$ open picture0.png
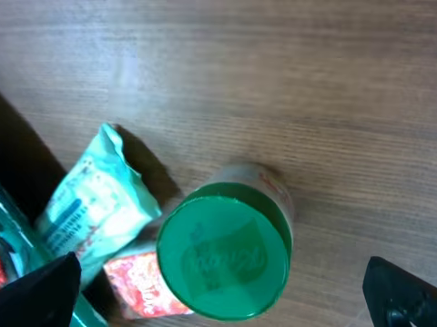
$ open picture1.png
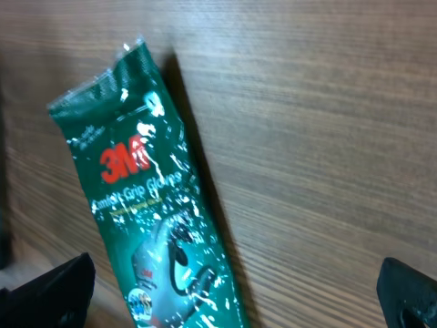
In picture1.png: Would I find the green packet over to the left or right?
Left.
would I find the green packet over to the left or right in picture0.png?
Left.
